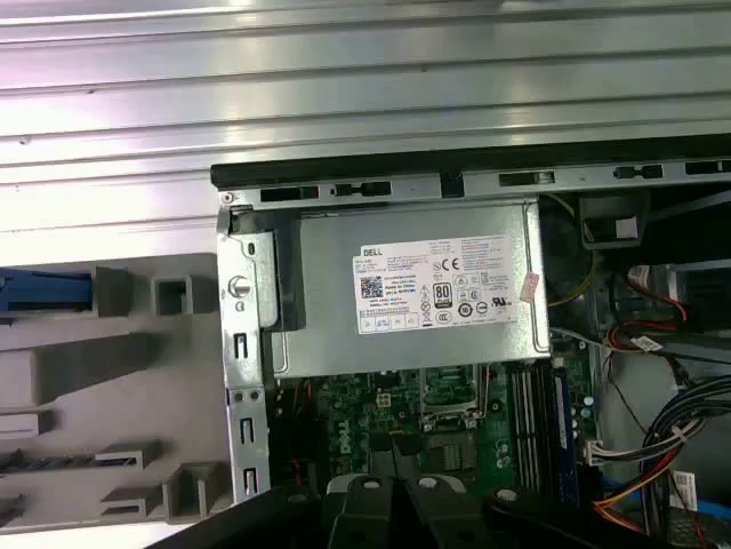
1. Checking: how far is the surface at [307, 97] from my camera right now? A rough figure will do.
38 centimeters
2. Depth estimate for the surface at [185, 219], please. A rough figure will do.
38 centimeters
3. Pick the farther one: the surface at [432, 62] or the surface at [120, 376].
The surface at [432, 62]
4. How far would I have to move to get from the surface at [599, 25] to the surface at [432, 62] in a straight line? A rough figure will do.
15 centimeters
